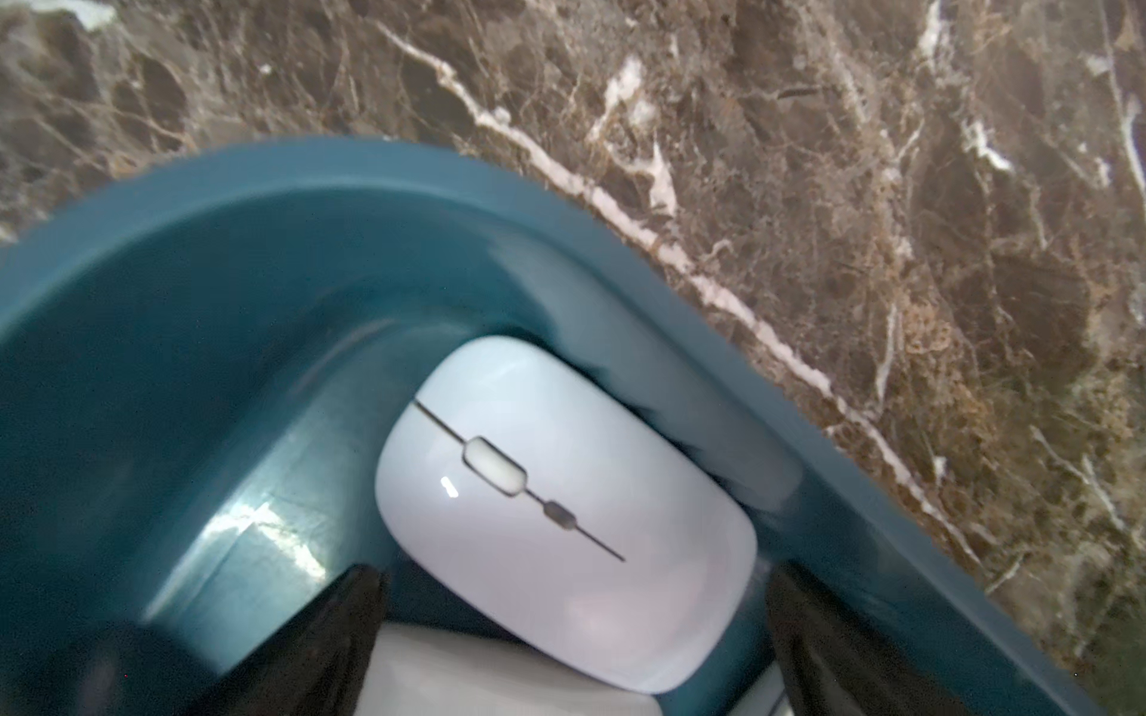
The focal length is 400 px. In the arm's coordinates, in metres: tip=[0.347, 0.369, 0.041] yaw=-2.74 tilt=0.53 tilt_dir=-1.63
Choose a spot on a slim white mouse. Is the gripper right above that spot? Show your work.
Slim white mouse: pixel (543, 503)
Where the gripper would land: (570, 587)
Error right in the picture: about -0.007 m
Error up in the picture: about 0.019 m
Picture right, in the arm's axes = (cos(yaw), sin(yaw)) = (cos(-2.74), sin(-2.74)) = (-0.920, -0.391)
Picture up, in the arm's axes = (-sin(yaw), cos(yaw)) = (0.391, -0.920)
Move = error right * picture right + error up * picture up = -0.007 * (-0.920, -0.391) + 0.019 * (0.391, -0.920) = (0.014, -0.015) m
New position = tip + move = (0.347, 0.369) + (0.014, -0.015) = (0.361, 0.354) m
Length of the move = sqrt(0.014^2 + (-0.015)^2) = 0.021 m
Lined up (within 0.02 m)? 0.021 >= 0.02, so no
